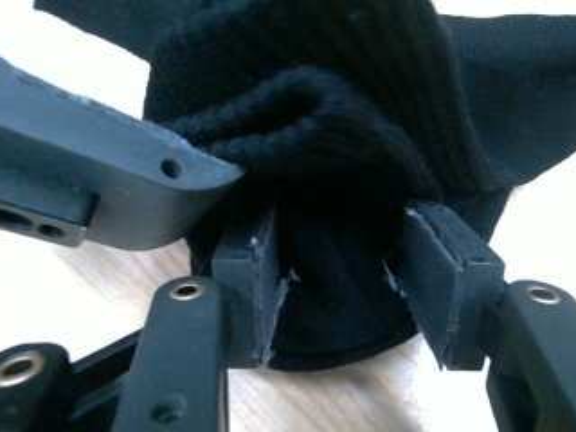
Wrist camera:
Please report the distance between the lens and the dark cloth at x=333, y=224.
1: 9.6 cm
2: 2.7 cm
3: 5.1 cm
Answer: 1
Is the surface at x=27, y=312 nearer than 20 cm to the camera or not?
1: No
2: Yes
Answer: 2
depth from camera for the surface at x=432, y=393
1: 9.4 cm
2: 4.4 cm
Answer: 1
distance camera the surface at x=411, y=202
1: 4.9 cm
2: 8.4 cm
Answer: 2
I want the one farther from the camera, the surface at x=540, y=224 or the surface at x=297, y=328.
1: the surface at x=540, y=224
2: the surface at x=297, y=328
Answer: 1
